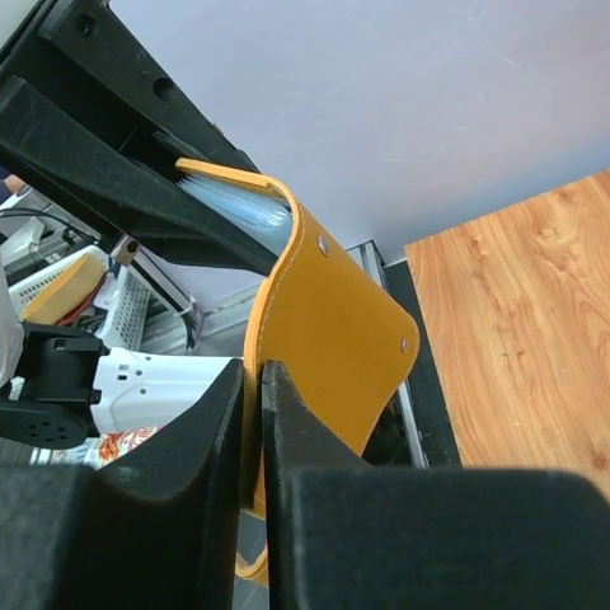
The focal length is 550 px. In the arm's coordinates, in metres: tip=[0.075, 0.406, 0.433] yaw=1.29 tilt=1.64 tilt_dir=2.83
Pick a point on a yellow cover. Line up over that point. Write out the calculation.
Yellow cover: at (331, 327)
Where the gripper would land: below the image
Gap right in the image ≈ 0.018 m
Gap up in the image ≈ 0.018 m
Image right, in the arm's axes = (cos(yaw), sin(yaw)) = (cos(1.29), sin(1.29)) = (0.277, 0.961)
Image up, in the arm's axes = (-sin(yaw), cos(yaw)) = (-0.961, 0.277)
Move = gap right × image right + gap up × image up = 0.018 × (0.277, 0.961) + 0.018 × (-0.961, 0.277) = (-0.012, 0.022) m
Target = tip + move = (0.075, 0.406) + (-0.012, 0.022) = (0.063, 0.428) m
Length of the move = √((-0.012)² + 0.022²) = 0.025 m
Already lined up (within 0.02 m)? 0.025 ≥ 0.02, so no
